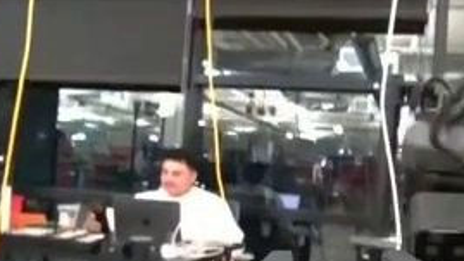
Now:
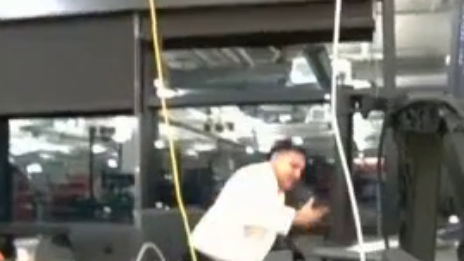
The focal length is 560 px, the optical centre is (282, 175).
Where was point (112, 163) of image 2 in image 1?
[154, 138]
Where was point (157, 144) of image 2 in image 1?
[200, 122]
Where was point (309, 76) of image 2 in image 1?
[355, 66]
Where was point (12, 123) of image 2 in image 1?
[62, 92]
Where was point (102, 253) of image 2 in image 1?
[141, 223]
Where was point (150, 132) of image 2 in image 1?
[195, 110]
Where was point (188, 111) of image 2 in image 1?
[232, 92]
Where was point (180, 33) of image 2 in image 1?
[231, 13]
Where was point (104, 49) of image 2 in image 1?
[156, 24]
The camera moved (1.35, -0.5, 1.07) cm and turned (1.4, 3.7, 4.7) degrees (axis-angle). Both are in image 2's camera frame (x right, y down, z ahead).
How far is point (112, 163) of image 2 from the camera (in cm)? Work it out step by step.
Match in image 1: (154, 138)
Lens distortion: small
Corrected for the turn = (154, 138) rotated by (-1.4, -3.7, -4.7) degrees = (113, 163)
Disparity in x = 113 - 112 = 1 px, too small to triangulate
Depth by eye ~ 339.2 cm
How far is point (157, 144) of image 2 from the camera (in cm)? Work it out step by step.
Match in image 1: (200, 122)
Lens distortion: small
Corrected for the turn = (200, 122) rotated by (-1.4, -3.7, -4.7) degrees = (159, 144)
Disparity in x = 159 - 157 = 2 px, too small to triangulate
Depth by eye ~ 339.3 cm
